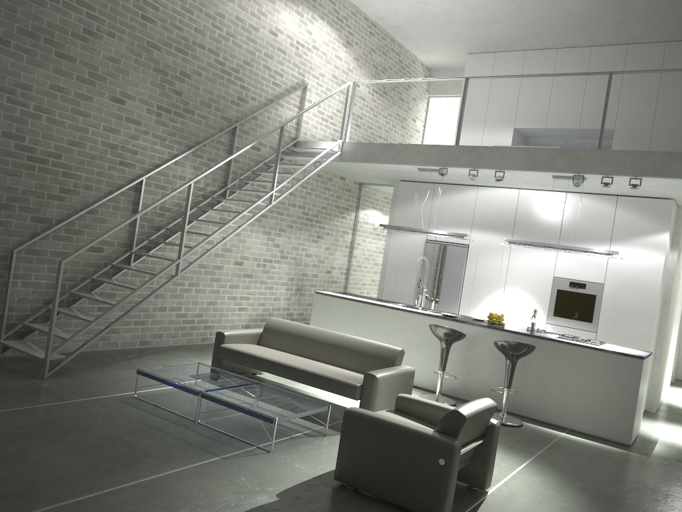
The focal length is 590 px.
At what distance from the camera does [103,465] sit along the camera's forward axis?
3.85m

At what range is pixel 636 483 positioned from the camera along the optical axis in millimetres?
5143

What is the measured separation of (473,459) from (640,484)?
1.85m

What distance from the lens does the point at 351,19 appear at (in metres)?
10.5

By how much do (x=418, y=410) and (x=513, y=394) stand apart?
2.84m

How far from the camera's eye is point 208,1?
7770mm

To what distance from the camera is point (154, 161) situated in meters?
7.39

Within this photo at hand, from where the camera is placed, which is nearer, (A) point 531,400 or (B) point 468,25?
(A) point 531,400

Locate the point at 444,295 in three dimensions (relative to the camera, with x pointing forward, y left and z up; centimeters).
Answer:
(962, -169, -65)

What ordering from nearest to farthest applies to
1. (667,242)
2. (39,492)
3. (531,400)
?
1. (39,492)
2. (531,400)
3. (667,242)

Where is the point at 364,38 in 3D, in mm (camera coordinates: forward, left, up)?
(10938, -438, 4027)

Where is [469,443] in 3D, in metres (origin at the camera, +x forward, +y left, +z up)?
(4.14, -0.90, -1.31)

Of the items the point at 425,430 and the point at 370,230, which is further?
the point at 370,230

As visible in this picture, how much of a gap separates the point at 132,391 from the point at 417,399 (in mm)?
2766

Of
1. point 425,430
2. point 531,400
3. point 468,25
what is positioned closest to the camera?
point 425,430

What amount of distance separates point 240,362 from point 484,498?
2.97 m

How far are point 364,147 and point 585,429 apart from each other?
489cm

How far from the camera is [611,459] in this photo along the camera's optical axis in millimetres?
5771

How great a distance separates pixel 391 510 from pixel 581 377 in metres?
3.72

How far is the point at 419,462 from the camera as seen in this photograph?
377cm

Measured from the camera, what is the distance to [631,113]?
33.8 ft

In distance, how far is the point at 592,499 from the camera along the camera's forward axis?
4584mm

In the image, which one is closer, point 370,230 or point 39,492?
point 39,492
